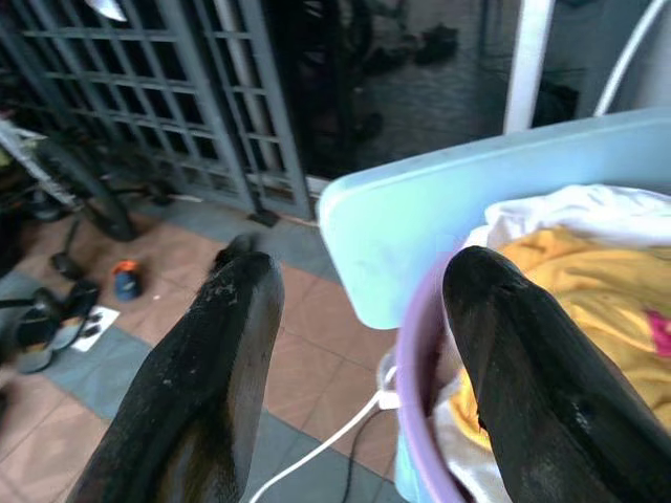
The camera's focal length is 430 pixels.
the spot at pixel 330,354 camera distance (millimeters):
977
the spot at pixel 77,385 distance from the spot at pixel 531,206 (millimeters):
1086
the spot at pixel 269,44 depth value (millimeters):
939
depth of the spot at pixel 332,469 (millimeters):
825
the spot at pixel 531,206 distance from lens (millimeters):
386
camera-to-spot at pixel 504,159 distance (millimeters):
384
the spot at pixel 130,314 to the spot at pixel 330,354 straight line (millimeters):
563
